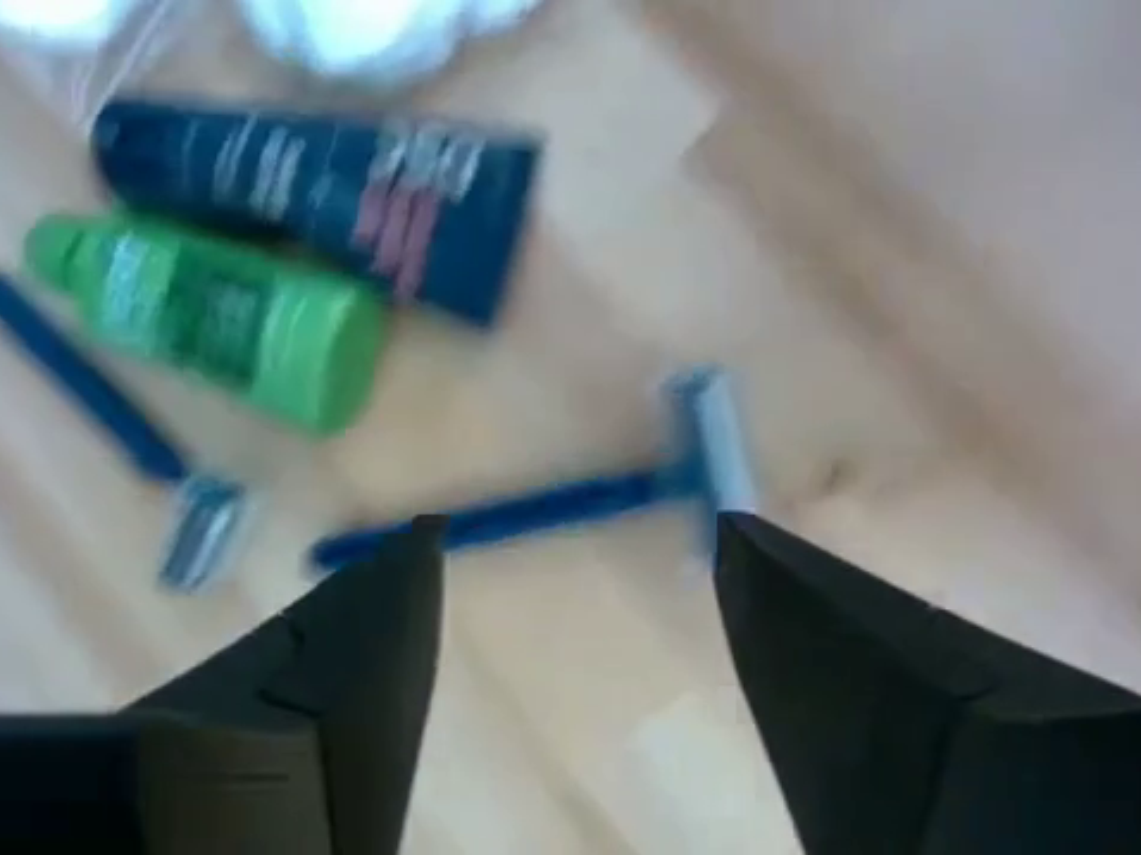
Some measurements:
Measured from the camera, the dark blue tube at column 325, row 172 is 0.172 m away.
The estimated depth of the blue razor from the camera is 0.185 m.
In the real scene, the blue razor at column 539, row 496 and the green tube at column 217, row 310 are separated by 0.086 m, point to point.
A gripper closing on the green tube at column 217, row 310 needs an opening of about 0.032 m.
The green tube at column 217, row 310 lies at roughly 0.178 m from the camera.
